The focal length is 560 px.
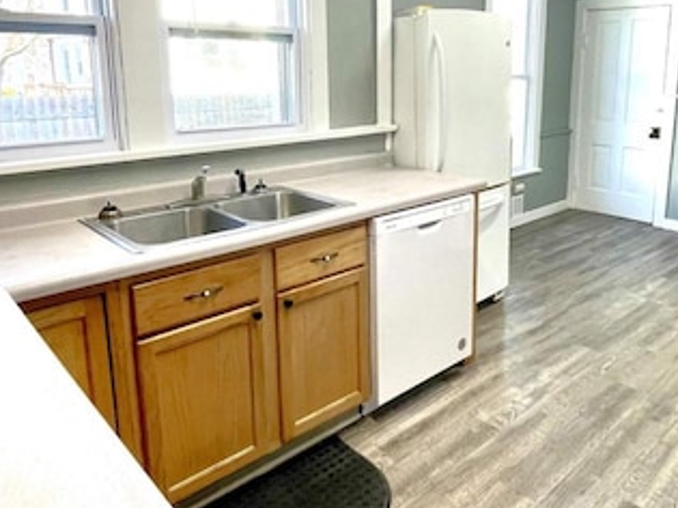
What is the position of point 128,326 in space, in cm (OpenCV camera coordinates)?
(-59, 19, 165)

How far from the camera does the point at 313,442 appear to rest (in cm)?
229

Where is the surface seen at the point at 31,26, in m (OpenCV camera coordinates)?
(-1.09, -0.82, 1.96)

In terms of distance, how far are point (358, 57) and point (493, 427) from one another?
6.05 ft

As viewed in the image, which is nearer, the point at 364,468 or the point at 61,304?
the point at 61,304

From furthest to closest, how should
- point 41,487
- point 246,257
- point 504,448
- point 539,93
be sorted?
point 539,93 > point 504,448 > point 246,257 > point 41,487

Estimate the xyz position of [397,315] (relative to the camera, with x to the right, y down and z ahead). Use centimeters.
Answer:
(24, 23, 234)

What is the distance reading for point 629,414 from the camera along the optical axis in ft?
7.76

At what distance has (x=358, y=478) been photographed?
2.10 meters

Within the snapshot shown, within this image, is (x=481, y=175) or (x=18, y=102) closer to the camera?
(x=18, y=102)

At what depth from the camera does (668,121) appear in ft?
14.6

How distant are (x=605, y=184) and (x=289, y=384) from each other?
13.4 feet

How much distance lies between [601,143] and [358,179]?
130 inches

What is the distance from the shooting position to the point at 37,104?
204cm

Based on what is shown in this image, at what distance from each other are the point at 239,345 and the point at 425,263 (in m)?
0.87

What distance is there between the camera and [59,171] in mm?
2056

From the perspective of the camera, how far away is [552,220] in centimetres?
499

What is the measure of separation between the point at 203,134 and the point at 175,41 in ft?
1.31

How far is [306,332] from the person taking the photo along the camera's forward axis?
6.84 feet

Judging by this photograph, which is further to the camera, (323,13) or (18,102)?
(323,13)

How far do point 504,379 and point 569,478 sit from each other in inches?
24.8

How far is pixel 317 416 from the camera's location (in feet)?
7.24

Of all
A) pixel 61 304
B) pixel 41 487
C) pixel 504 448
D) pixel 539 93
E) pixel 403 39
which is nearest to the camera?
pixel 41 487
